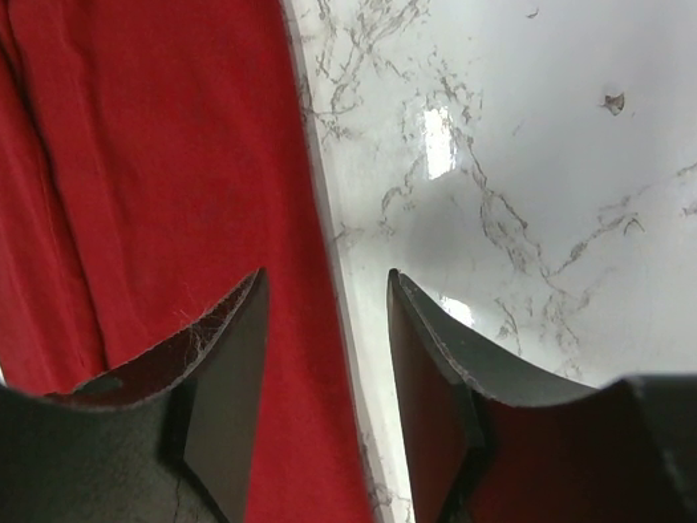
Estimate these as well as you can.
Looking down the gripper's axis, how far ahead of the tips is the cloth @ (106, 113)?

approx. 3.1 in

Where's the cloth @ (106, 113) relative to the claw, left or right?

left

